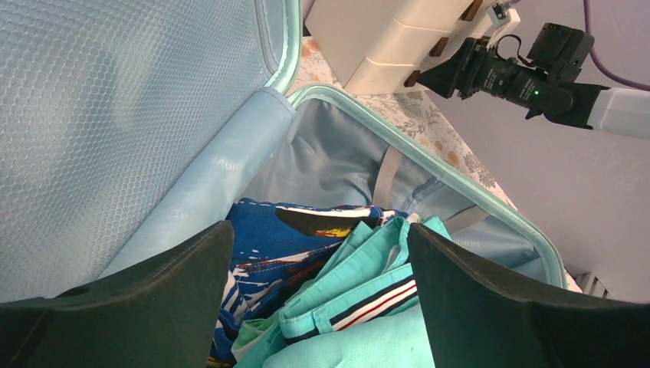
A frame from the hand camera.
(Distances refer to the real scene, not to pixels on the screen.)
Please give distance of the point at (390, 343) from the point at (189, 24).
Answer: Somewhere around 10.0 inches.
How much more distant from the viewpoint is the point at (635, 246) than the point at (172, 198)?
Answer: It's 15.4 inches farther away.
Could you estimate how far the point at (449, 95) is from the camera?
Answer: The point at (449, 95) sits about 22.5 inches away.
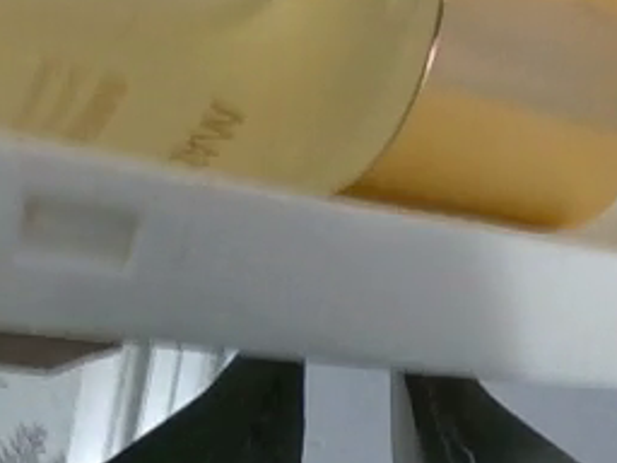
Please give distance of the point at (153, 449) from the point at (10, 408).
Answer: Somewhere around 8.5 inches.
How much more distant from the viewpoint is the point at (10, 408) than the point at (153, 449)?
Answer: It's 7.9 inches farther away.
Could you estimate how far the point at (10, 285) is from the camera?
Answer: The point at (10, 285) sits about 3.2 inches away.
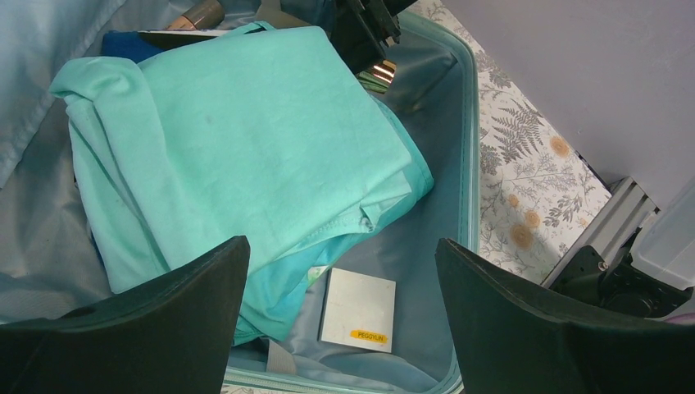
Please give distance of the point at (247, 169) from the point at (181, 298).
Answer: Somewhere around 7.6 inches.
How much more distant from the viewpoint is the point at (247, 169) than the point at (181, 298)?
Answer: It's 7.2 inches farther away.
Could you estimate how far the point at (422, 326) is from the camera?
Answer: The point at (422, 326) sits about 13.6 inches away.
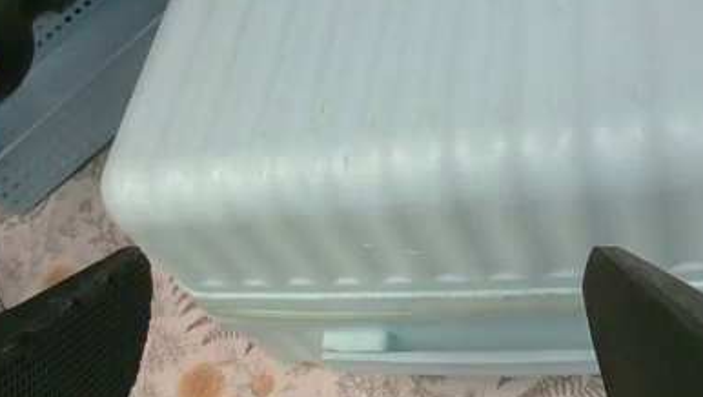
Please give distance of the point at (82, 82) from the point at (106, 61).
Answer: Somewhere around 3.1 inches.
How much more distant from the viewpoint is the point at (536, 357) than the point at (392, 159)?
Answer: It's 3.2 inches farther away.
Could you estimate how far the point at (106, 61) is from the camera?
Answer: The point at (106, 61) sits about 34.7 inches away.
